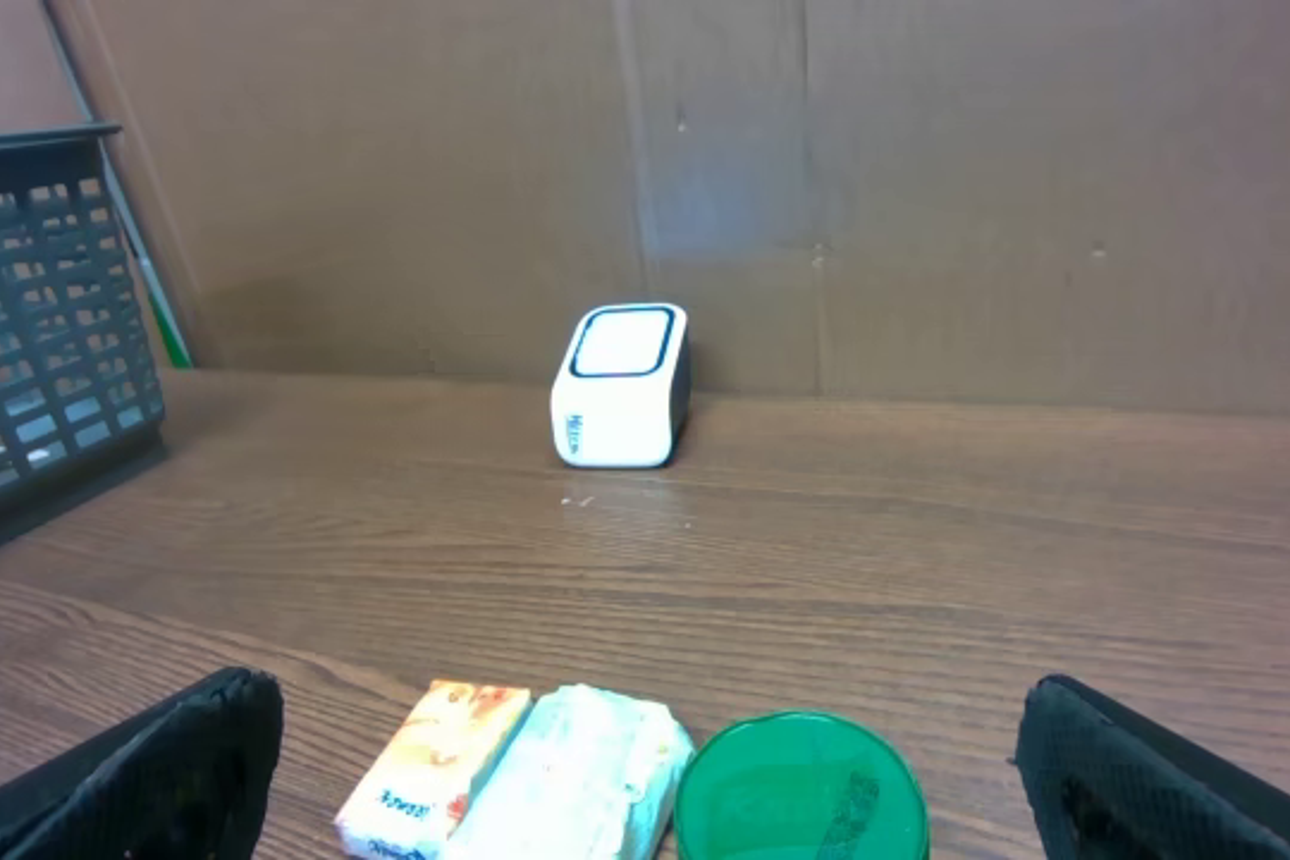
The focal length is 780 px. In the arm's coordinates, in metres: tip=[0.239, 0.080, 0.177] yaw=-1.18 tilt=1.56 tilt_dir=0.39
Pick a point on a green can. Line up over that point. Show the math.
Green can: pixel (799, 789)
Going straight down, the gripper lands: below the image
Offset right in the image ≈ 0.026 m
Offset up in the image ≈ 0.074 m
Image right, in the arm's axes = (cos(yaw), sin(yaw)) = (cos(-1.18), sin(-1.18)) = (0.381, -0.925)
Image up, in the arm's axes = (-sin(yaw), cos(yaw)) = (0.925, 0.381)
Move = offset right × image right + offset up × image up = 0.026 × (0.381, -0.925) + 0.074 × (0.925, 0.381) = (0.078, 0.004) m
Target = tip + move = (0.239, 0.080) + (0.078, 0.004) = (0.317, 0.084) m
Length of the move = √(0.078² + 0.004²) = 0.078 m
Lined up to begin with (within 0.02 m)? 0.078 ≥ 0.02, so no
